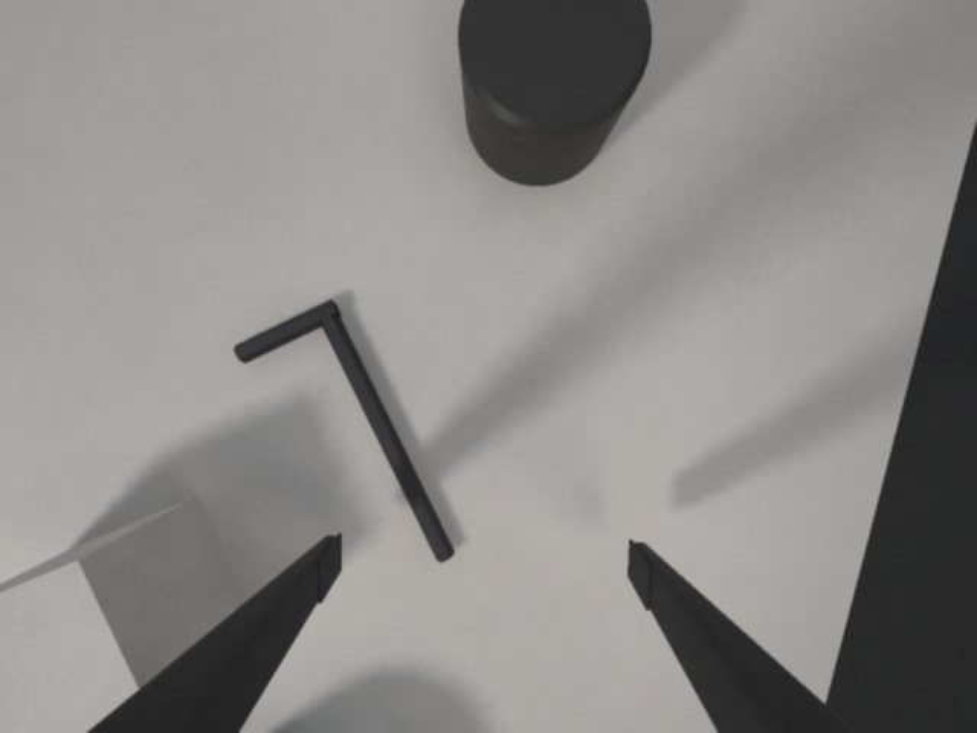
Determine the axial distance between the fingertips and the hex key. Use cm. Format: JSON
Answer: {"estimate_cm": 1.2}
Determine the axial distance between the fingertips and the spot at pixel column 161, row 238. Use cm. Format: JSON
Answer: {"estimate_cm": 1.7}
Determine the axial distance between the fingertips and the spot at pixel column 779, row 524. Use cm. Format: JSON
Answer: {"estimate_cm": 1.6}
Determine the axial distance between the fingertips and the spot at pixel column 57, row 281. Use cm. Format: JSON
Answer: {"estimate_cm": 1.7}
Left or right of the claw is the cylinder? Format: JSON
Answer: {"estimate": "right"}
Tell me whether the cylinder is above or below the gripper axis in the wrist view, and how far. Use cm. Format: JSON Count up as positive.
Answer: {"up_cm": 10.1}
